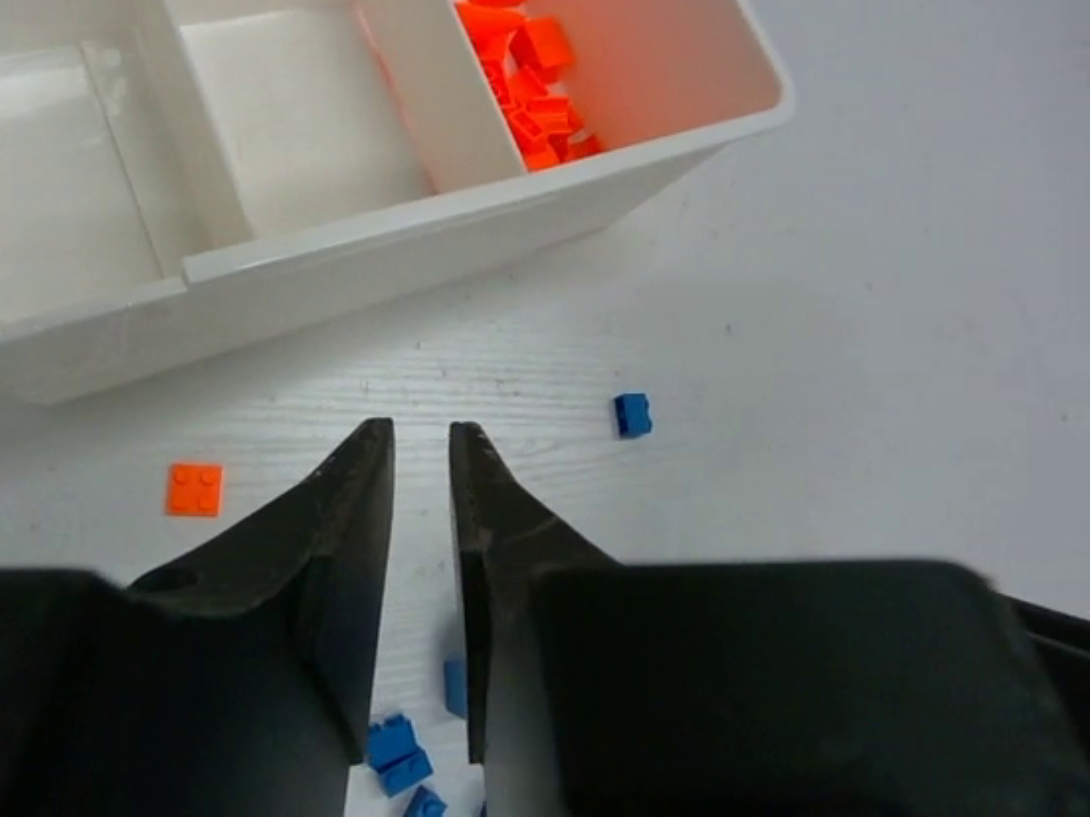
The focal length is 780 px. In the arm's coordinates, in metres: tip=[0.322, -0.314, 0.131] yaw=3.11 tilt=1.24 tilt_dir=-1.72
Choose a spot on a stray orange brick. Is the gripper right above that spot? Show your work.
Stray orange brick: at (192, 489)
Spot straight below the gripper: (333, 516)
Offset right in the image ≈ -0.046 m
Offset up in the image ≈ 0.007 m
Image right, in the arm's axes = (cos(yaw), sin(yaw)) = (cos(3.11), sin(3.11)) = (-1.000, 0.032)
Image up, in the arm's axes = (-sin(yaw), cos(yaw)) = (-0.032, -1.000)
Move = offset right * image right + offset up * image up = -0.046 * (-1.000, 0.032) + 0.007 * (-0.032, -1.000) = (0.046, -0.008) m
Target = tip + move = (0.322, -0.314) + (0.046, -0.008) = (0.368, -0.322) m
Distance to move = sqrt(0.046^2 + (-0.008)^2) = 0.047 m
Lined up (within 0.02 m)? 0.047 >= 0.02, so no
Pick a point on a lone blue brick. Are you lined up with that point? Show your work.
Lone blue brick: at (632, 414)
Spot straight below the gripper: (333, 516)
Offset right in the image ≈ 0.113 m
Offset up in the image ≈ 0.041 m
Image right, in the arm's axes = (cos(yaw), sin(yaw)) = (cos(3.11), sin(3.11)) = (-1.000, 0.032)
Image up, in the arm's axes = (-sin(yaw), cos(yaw)) = (-0.032, -1.000)
Move = offset right * image right + offset up * image up = 0.113 * (-1.000, 0.032) + 0.041 * (-0.032, -1.000) = (-0.114, -0.037) m
Target = tip + move = (0.322, -0.314) + (-0.114, -0.037) = (0.208, -0.351) m
Distance to move = sqrt((-0.114)^2 + (-0.037)^2) = 0.120 m
Lined up (within 0.02 m)? 0.120 >= 0.02, so no
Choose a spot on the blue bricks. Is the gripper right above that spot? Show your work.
Blue bricks: at (400, 750)
Spot straight below the gripper: (333, 516)
Offset right in the image ≈ 0.023 m
Offset up in the image ≈ -0.072 m
Image right, in the arm's axes = (cos(yaw), sin(yaw)) = (cos(3.11), sin(3.11)) = (-1.000, 0.032)
Image up, in the arm's axes = (-sin(yaw), cos(yaw)) = (-0.032, -1.000)
Move = offset right * image right + offset up * image up = 0.023 * (-1.000, 0.032) + (-0.072) * (-0.032, -1.000) = (-0.021, 0.073) m
Target = tip + move = (0.322, -0.314) + (-0.021, 0.073) = (0.301, -0.241) m
Distance to move = sqrt((-0.021)^2 + 0.073^2) = 0.076 m
Lined up (within 0.02 m)? 0.076 >= 0.02, so no
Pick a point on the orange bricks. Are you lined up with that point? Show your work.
Orange bricks: at (529, 66)
Spot straight below the gripper: (333, 516)
Offset right in the image ≈ 0.070 m
Offset up in the image ≈ 0.184 m
Image right, in the arm's axes = (cos(yaw), sin(yaw)) = (cos(3.11), sin(3.11)) = (-1.000, 0.032)
Image up, in the arm's axes = (-sin(yaw), cos(yaw)) = (-0.032, -1.000)
Move = offset right * image right + offset up * image up = 0.070 * (-1.000, 0.032) + 0.184 * (-0.032, -1.000) = (-0.076, -0.182) m
Target = tip + move = (0.322, -0.314) + (-0.076, -0.182) = (0.246, -0.496) m
Distance to move = sqrt((-0.076)^2 + (-0.182)^2) = 0.197 m
Lined up (within 0.02 m)? 0.197 >= 0.02, so no
